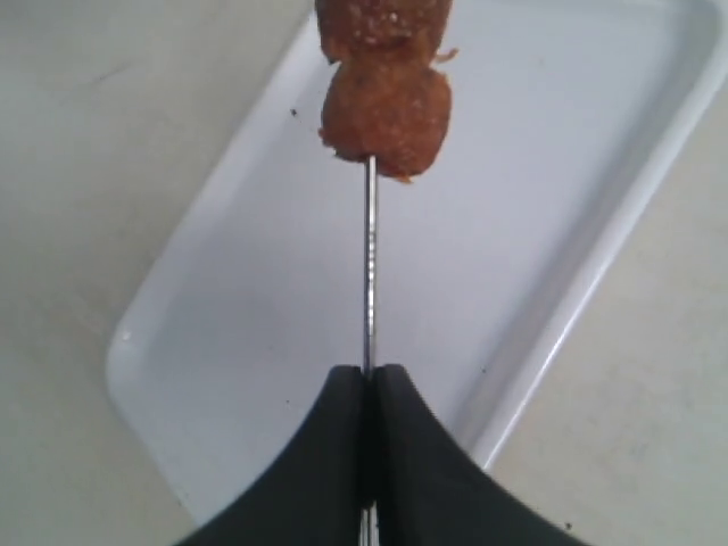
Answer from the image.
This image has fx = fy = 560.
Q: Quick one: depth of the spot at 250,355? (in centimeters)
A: 24.2 centimeters
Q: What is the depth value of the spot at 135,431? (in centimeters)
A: 26.3 centimeters
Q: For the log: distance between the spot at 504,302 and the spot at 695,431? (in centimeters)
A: 6.4 centimeters
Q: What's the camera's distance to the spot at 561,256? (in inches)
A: 7.2 inches
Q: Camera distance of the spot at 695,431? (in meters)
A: 0.150 meters
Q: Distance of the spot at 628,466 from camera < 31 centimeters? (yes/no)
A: Yes
